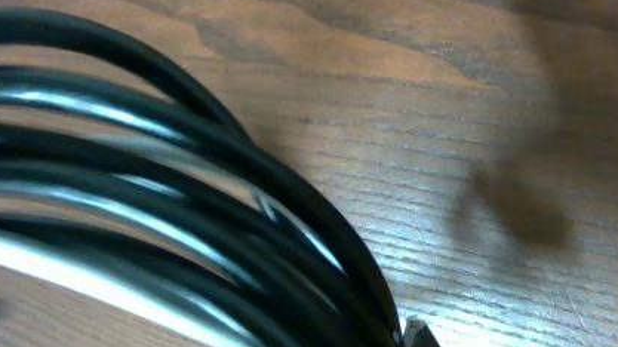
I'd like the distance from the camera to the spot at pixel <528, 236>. The spot at pixel <528, 236> sits about 12.9 centimeters away.
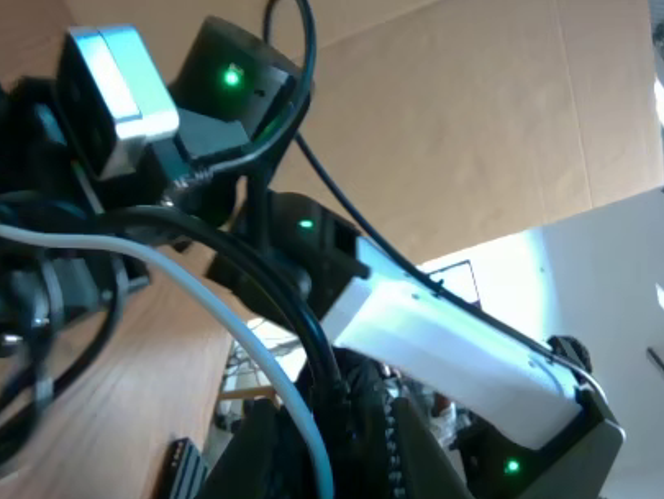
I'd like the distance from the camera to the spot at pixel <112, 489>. The spot at pixel <112, 489> sits about 54.5 centimeters away.
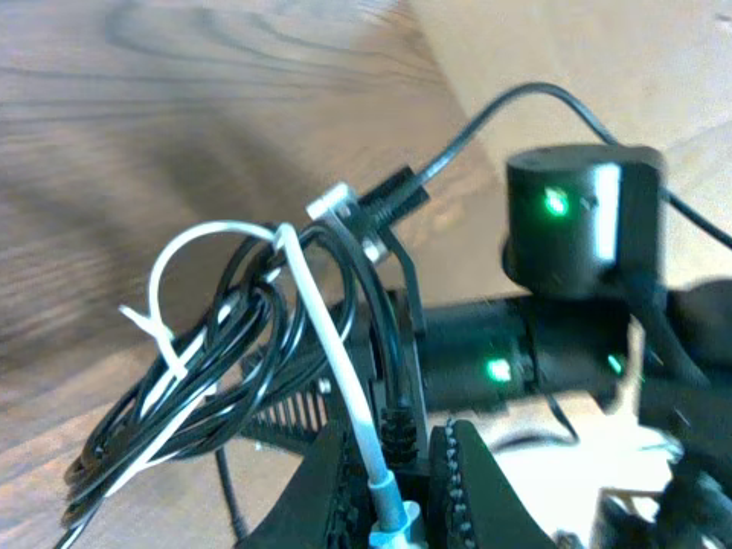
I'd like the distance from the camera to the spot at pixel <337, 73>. The spot at pixel <337, 73> sits about 58.0 centimeters away.
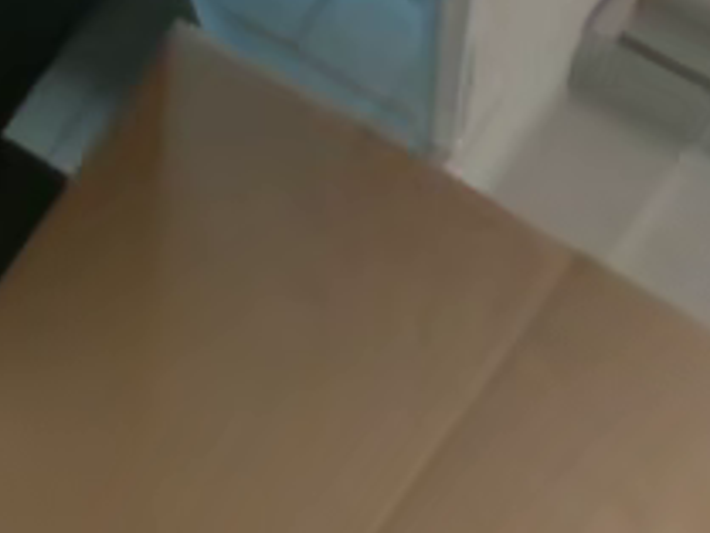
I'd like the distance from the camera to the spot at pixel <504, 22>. The spot at pixel <504, 22> sits about 240.9 centimeters away.
